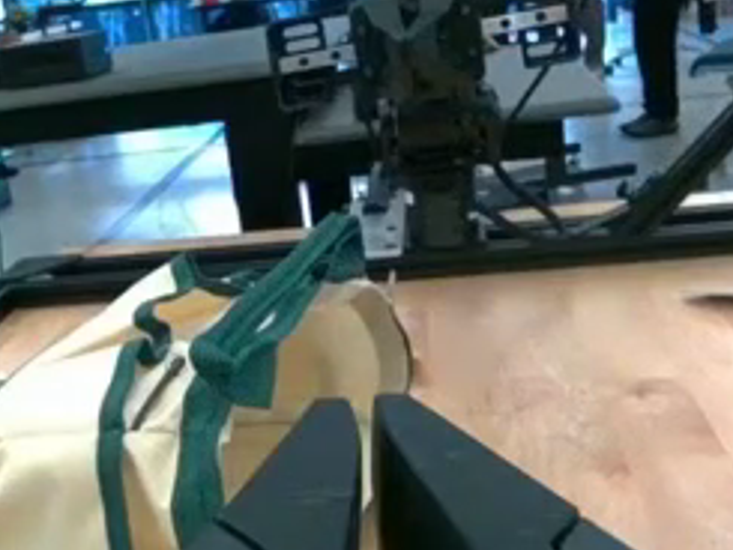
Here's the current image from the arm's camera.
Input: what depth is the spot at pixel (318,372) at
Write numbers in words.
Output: Forty-one centimetres
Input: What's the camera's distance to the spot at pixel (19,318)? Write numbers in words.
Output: Seventy-seven centimetres
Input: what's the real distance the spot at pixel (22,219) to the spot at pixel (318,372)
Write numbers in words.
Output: Three hundred eighty-six centimetres
